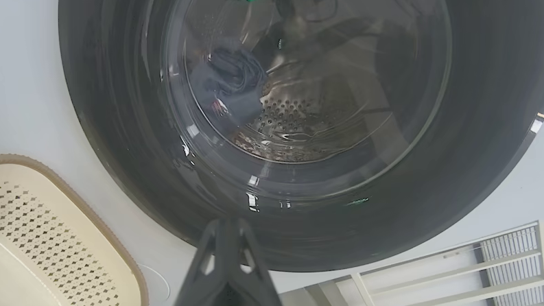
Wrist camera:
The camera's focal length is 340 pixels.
Prompt: Please compare the point at x=427, y=75 and the point at x=479, y=218 and say which is nearer to the camera.
Response: the point at x=427, y=75

Prompt: What's the length of the vector from the point at x=427, y=75 to the point at x=479, y=218, in inches?
Response: 8.2 in

Prompt: Give the depth of the point at x=5, y=176 relative to the camera. [inches]
Response: 14.9 in

Prompt: Say how far the point at x=154, y=80 is from the point at x=523, y=176. [inches]
Response: 17.2 in

Prompt: Work out how far the point at x=27, y=50 is from the point at x=322, y=156. [inches]
Response: 14.3 in

Prompt: distance from camera to the point at x=27, y=50, in inches?
Response: 14.3 in

